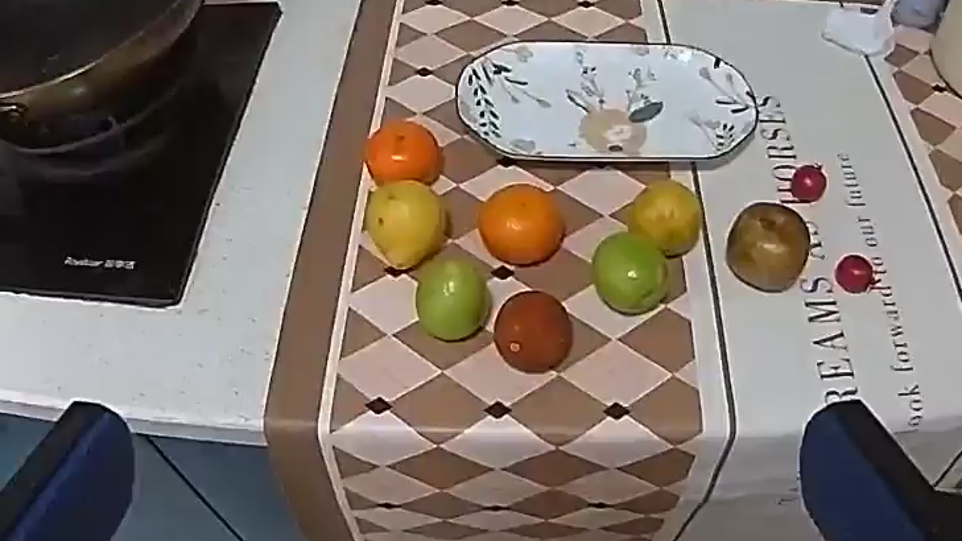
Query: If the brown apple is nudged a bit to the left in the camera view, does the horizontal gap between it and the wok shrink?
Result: yes
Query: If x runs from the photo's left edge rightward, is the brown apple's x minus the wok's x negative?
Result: no
